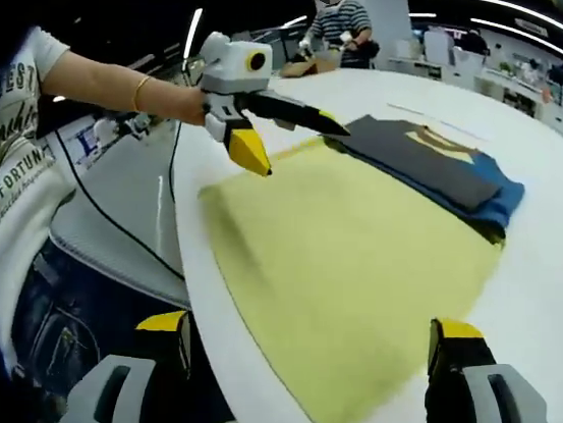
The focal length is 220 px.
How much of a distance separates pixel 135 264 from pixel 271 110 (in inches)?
9.22

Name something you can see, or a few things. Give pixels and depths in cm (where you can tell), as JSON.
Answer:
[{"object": "garment", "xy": [427, 161], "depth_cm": 25.9}, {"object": "black cable", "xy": [121, 231]}]

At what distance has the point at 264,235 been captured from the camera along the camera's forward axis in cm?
24.3

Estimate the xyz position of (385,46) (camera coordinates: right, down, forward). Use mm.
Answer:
(1214, -2091, 1876)

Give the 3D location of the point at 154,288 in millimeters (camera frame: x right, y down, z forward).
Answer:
(-136, 79, 189)

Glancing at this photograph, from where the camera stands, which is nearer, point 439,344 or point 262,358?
point 439,344

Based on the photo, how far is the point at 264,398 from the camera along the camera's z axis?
11.9 cm

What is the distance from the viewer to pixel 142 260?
20.2 cm

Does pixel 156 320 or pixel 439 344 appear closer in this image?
pixel 439 344

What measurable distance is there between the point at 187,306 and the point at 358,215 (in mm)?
221

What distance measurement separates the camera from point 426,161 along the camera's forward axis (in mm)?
260

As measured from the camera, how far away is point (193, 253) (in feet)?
0.832

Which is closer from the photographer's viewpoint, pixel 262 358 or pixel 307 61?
pixel 262 358

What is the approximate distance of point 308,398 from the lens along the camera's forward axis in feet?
0.367

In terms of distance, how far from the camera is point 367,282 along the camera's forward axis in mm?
169

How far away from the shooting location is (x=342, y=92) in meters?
0.655

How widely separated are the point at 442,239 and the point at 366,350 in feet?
0.441

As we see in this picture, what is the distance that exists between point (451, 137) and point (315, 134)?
0.283m
